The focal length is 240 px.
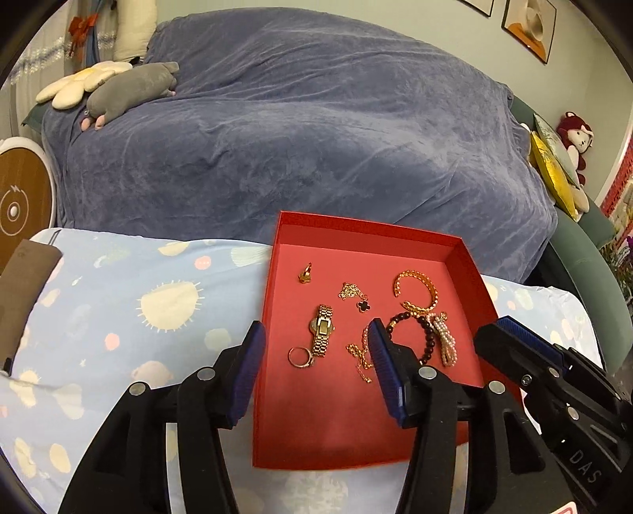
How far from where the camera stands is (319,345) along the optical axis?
0.21 m

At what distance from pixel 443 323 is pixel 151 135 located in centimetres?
81.6

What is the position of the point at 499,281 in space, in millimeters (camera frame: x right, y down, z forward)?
(307, 26, 331)

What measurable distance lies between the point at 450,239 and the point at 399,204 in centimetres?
40.9

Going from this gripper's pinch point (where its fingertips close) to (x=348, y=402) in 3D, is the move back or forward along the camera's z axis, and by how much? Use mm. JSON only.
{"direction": "forward", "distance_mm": 55}

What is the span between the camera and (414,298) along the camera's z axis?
0.27 m

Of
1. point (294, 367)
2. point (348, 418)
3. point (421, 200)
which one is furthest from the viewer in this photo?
point (421, 200)

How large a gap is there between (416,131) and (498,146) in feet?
1.65

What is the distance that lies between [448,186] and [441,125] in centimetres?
40.8

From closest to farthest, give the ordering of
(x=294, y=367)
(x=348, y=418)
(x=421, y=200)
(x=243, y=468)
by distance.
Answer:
(x=243, y=468) < (x=348, y=418) < (x=294, y=367) < (x=421, y=200)

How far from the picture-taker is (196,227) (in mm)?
698

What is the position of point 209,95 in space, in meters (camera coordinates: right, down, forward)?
(-0.431, -0.676, 0.725)

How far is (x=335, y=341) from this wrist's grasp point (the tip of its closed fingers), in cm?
10.1

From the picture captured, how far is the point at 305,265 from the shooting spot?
0.904 ft

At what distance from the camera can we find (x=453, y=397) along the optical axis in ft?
0.20

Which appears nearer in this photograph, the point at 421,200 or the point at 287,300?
the point at 287,300

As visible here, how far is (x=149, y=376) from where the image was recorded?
16.0 cm

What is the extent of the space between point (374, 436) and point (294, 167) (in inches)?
23.90

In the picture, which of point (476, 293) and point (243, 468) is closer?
point (243, 468)

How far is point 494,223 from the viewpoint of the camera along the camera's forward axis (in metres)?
0.70

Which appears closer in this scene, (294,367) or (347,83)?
(294,367)

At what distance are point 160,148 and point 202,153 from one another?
0.14 metres

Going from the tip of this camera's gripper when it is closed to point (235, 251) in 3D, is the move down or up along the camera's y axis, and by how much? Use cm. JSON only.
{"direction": "up", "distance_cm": 5.1}

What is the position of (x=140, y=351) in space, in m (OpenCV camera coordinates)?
(-0.163, 0.078, 0.171)

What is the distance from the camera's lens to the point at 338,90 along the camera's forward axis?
30.18 inches

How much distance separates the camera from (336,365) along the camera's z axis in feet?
0.68

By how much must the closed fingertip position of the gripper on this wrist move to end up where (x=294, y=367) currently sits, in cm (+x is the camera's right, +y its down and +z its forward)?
(-2.0, 5.3, 6.9)
